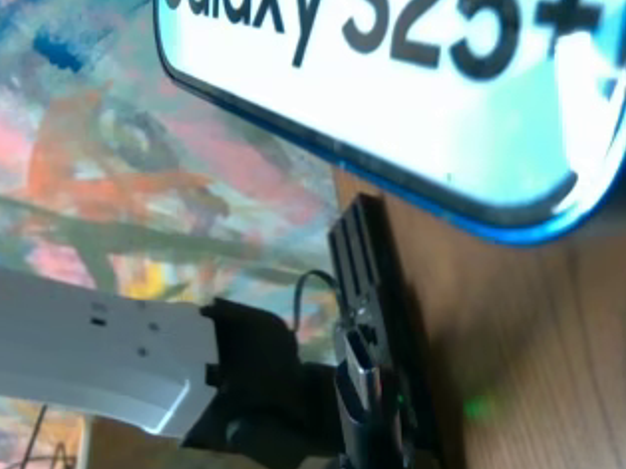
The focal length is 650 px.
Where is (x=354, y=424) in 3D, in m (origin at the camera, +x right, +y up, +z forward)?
(0.006, -0.026, 0.087)

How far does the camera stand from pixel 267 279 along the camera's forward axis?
1227mm

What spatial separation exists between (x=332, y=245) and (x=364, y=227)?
0.174 ft

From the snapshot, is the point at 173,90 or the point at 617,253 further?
the point at 173,90

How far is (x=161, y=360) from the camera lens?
1.165 feet

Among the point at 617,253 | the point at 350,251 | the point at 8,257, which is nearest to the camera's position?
the point at 617,253

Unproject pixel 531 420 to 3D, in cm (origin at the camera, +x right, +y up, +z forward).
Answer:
(12.7, -10.7, 35.8)

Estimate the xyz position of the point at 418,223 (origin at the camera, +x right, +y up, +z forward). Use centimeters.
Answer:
(8.5, 0.8, 51.2)

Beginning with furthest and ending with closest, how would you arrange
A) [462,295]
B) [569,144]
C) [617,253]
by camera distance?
1. [462,295]
2. [617,253]
3. [569,144]

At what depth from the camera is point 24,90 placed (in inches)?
35.27

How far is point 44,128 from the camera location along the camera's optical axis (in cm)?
94.0

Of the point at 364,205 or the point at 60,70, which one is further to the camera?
the point at 60,70

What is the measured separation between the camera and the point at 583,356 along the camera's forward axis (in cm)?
33.6

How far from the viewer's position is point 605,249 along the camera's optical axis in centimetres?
34.2

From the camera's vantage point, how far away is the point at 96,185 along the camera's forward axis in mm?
1029

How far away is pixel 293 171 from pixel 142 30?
309 mm

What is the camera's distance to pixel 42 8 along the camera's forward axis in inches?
32.22

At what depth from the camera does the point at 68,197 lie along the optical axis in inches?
40.93

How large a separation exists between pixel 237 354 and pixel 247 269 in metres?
0.821

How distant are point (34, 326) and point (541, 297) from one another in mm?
278

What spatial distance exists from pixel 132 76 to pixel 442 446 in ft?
2.217

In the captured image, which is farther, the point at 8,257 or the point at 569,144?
the point at 8,257

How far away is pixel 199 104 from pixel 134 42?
120mm
